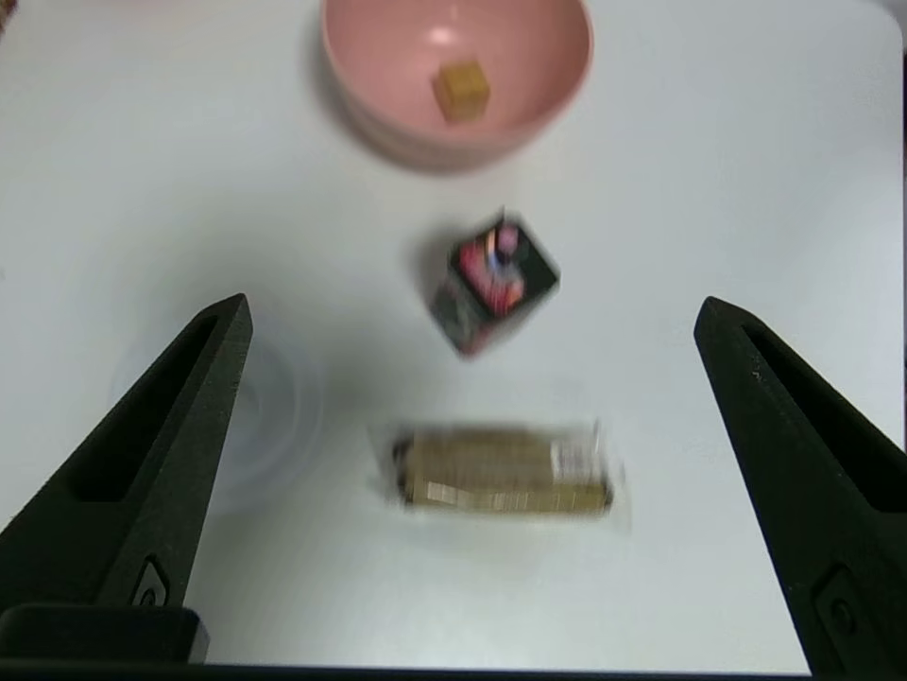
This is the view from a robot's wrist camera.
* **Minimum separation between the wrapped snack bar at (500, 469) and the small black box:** 3.6 centimeters
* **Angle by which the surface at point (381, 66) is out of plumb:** 54 deg
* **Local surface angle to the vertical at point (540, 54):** 21 deg
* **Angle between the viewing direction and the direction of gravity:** 20 deg
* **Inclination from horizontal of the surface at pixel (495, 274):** 1 deg
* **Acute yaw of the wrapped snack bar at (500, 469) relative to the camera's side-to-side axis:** 1 deg
